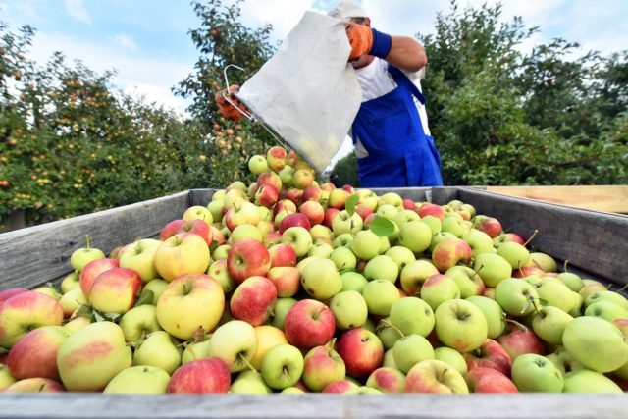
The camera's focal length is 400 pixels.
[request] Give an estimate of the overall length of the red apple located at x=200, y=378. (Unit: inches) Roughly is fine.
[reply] Roughly 3 in.
